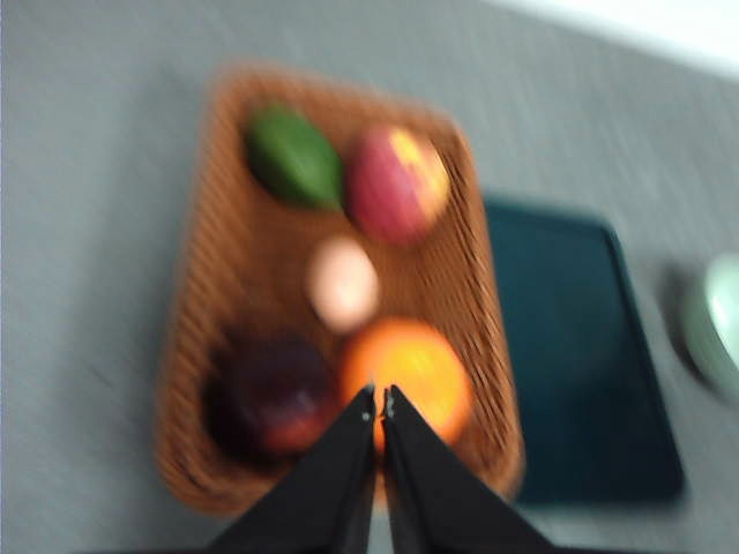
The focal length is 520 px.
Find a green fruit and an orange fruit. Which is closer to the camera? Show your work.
Green fruit: at (293, 161), depth ≈ 35.4 cm
Orange fruit: at (404, 352), depth ≈ 30.3 cm
Depths: 30.3 < 35.4
Closer: orange fruit
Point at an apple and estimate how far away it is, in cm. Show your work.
Pixel: (396, 178)
Edge pixels: (379, 238), (416, 134)
Apparent span = sqrt((416 - 379)^2 + (238 - 134)^2) = 110 px
Real span ≈ 8.1 cm
Distance from the camera = focal length * real span / apparent span = 520 * 8.1 / 110 = 38.3 cm
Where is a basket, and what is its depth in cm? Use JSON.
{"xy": [249, 242], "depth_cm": 36.6}
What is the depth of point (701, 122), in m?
0.695
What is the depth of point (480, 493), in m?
0.081
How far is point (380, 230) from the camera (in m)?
0.381
